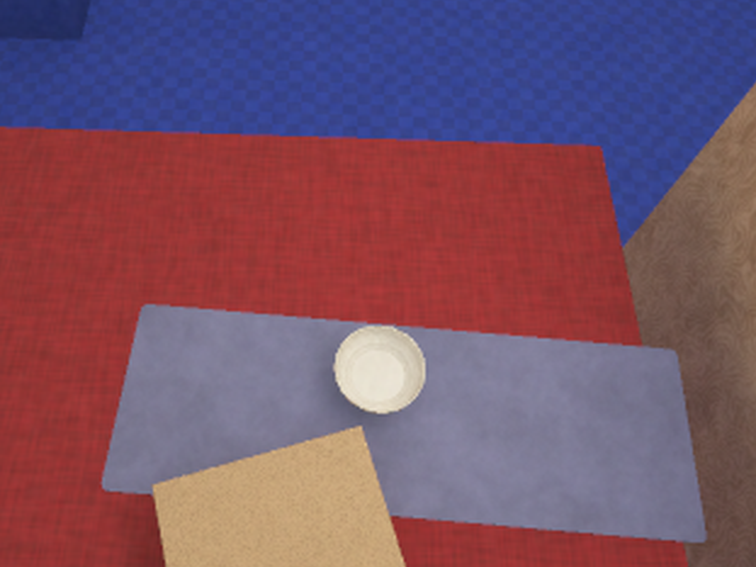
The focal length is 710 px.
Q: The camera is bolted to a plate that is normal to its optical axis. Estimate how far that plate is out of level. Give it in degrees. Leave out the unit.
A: 27
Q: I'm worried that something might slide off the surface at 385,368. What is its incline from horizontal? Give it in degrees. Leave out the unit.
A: 1
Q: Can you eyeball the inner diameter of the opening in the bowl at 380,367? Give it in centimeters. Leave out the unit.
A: 10.7
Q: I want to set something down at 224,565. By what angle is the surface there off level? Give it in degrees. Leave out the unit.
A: 0
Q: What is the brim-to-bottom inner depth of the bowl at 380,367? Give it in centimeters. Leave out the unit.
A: 2.8
